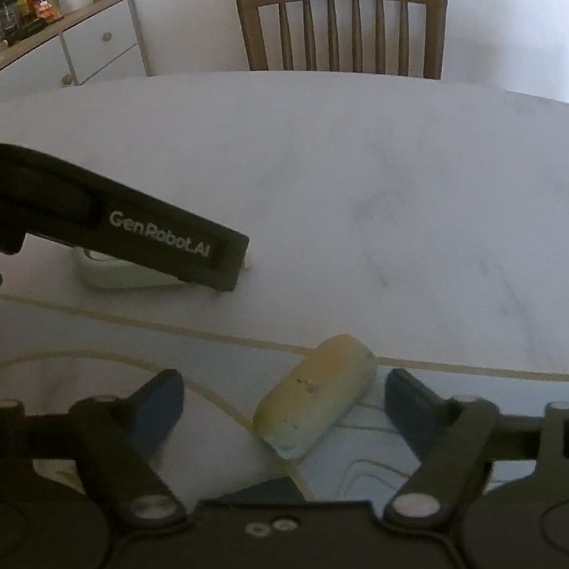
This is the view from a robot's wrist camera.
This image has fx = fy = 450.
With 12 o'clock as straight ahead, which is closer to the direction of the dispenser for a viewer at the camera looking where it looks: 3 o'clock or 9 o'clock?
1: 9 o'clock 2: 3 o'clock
1: 9 o'clock
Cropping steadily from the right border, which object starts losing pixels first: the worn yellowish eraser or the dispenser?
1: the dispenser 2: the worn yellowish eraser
2: the worn yellowish eraser
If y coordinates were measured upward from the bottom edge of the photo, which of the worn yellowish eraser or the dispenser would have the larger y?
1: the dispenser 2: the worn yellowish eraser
1: the dispenser
